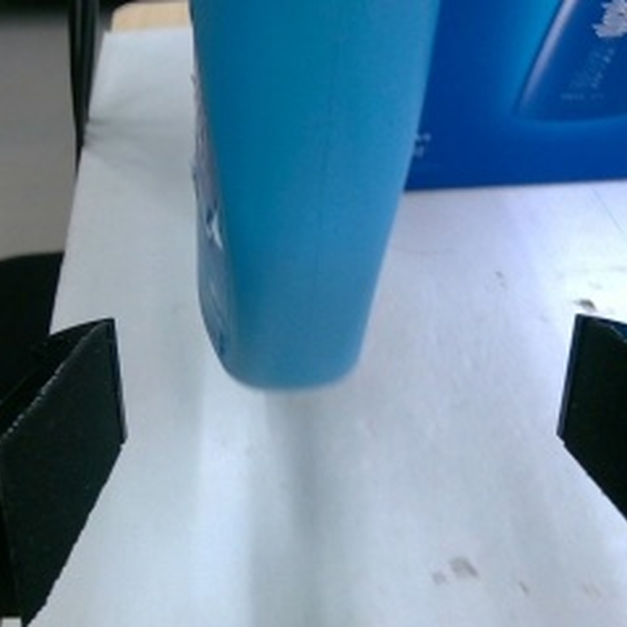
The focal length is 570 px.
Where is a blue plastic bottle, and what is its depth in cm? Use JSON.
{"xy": [312, 64], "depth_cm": 9.1}
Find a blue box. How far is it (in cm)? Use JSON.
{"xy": [591, 90], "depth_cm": 27.7}
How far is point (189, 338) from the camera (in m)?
0.265
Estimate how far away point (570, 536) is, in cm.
20.9
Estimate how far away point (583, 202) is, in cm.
31.6
